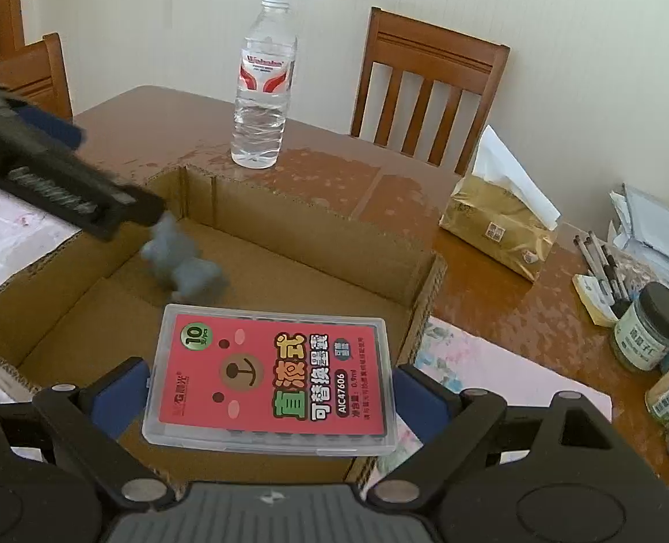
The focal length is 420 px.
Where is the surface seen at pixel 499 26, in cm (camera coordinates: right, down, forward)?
(46.4, -64.2, 95.0)

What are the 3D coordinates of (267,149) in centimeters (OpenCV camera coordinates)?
(-8.0, -14.9, 50.5)

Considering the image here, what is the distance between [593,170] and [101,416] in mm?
1341

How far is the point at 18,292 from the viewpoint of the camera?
23.0 cm

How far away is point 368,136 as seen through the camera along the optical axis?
4.013 ft

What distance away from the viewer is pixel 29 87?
498 mm

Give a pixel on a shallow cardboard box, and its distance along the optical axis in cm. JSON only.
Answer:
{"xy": [400, 252], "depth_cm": 34.5}

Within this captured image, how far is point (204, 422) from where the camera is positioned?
121mm

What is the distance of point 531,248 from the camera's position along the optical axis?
0.433 m

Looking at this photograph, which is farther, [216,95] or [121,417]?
[216,95]

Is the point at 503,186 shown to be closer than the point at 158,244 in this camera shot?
No

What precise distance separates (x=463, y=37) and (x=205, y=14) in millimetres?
818

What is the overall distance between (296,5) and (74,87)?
1.138 m

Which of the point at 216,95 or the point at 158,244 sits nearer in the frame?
the point at 158,244

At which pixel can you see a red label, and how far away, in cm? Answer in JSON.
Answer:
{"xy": [272, 379], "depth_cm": 13.4}

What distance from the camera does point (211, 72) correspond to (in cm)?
131.4

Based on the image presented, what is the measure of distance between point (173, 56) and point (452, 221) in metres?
1.300

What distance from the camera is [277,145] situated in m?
0.510

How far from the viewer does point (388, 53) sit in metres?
1.047
